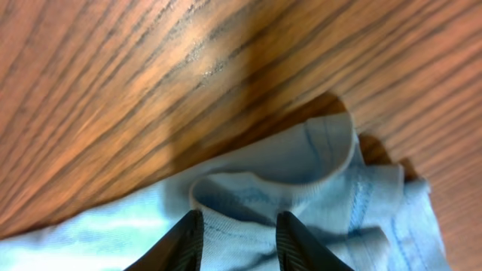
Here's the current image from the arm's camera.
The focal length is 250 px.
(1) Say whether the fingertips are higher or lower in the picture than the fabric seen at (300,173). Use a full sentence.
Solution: In the picture, the fingertips appear lower than the fabric seen at (300,173).
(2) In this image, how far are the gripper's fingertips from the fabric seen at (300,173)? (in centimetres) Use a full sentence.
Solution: Measured at the fingertips, my distance to the fabric is 3.1 centimetres.
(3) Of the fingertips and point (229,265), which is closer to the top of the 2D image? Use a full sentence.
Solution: The fingertips are nearer the top of the 2D image than point (229,265).
